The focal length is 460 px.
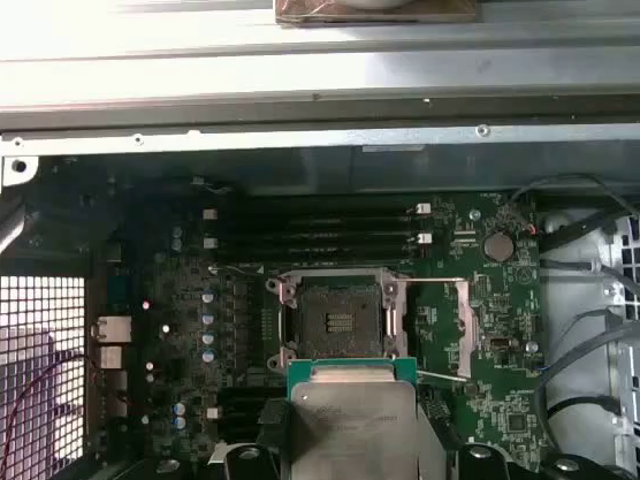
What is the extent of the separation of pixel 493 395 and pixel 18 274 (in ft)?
0.989

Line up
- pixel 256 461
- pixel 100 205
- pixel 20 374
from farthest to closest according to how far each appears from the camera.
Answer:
pixel 100 205 → pixel 20 374 → pixel 256 461

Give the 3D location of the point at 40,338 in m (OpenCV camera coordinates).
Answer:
(-0.153, 0.054, 0.250)

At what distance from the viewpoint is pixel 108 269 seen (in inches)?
12.48

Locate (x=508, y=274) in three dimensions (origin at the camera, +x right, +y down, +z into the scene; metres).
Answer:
(0.134, 0.025, 0.322)

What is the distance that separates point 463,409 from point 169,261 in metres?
0.233

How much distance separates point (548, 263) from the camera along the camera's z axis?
1.095ft

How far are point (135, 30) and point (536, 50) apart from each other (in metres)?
0.318

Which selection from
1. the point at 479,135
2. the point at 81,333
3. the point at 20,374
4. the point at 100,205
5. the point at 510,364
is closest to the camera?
the point at 479,135

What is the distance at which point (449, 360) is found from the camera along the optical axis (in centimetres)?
31.8

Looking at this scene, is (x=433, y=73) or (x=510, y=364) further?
(x=433, y=73)

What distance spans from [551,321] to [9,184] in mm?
340

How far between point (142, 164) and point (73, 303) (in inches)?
4.04

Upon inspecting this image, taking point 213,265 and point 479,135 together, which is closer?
point 479,135

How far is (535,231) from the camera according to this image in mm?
320

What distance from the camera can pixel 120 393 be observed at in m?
0.308

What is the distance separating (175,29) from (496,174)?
27.3 centimetres

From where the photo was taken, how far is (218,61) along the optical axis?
36.3 centimetres

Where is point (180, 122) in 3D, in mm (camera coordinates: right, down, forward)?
(-56, -47, 184)

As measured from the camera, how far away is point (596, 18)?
0.354 meters

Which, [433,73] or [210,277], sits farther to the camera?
[433,73]

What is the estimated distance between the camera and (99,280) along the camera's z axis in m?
0.308

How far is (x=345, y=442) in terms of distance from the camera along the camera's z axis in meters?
0.155
